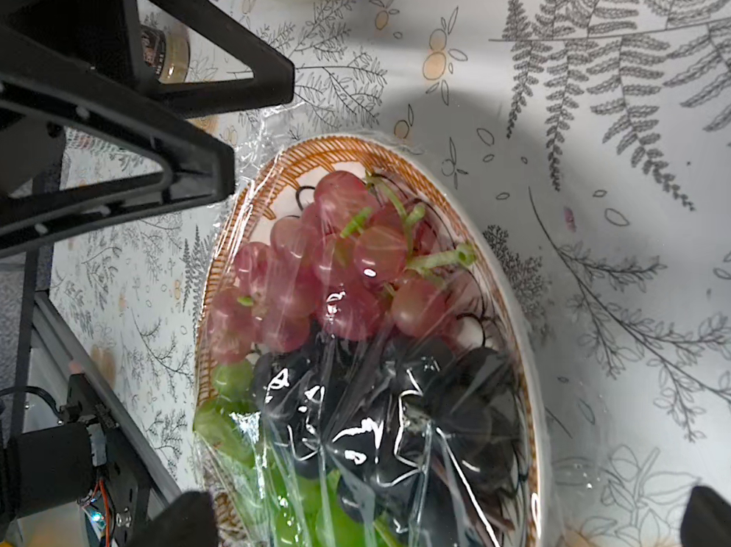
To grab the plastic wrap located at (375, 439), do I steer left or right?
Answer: Left.
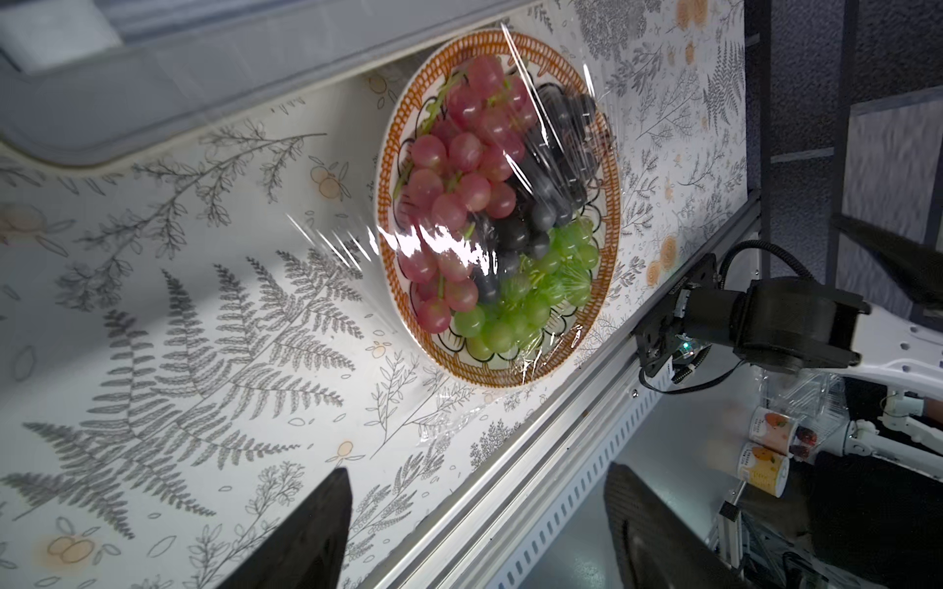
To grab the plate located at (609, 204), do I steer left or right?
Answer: Right.
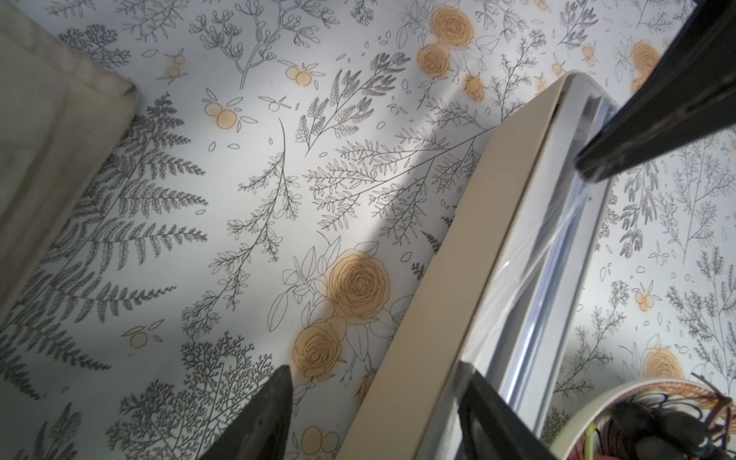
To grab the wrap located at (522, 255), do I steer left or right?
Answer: Right.
